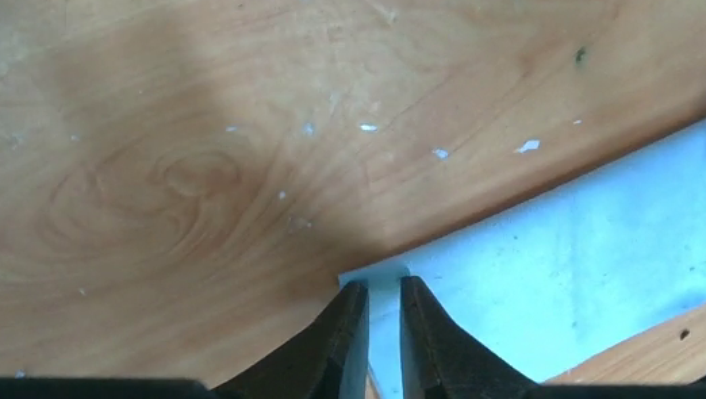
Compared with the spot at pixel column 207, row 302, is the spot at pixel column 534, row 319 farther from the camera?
yes
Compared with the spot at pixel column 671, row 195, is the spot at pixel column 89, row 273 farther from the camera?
no
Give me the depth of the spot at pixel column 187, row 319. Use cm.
13.9 cm
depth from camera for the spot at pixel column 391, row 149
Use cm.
14.0 cm
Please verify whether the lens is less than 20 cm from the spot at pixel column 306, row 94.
yes
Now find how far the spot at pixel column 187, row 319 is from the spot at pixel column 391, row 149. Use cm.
6.3 cm
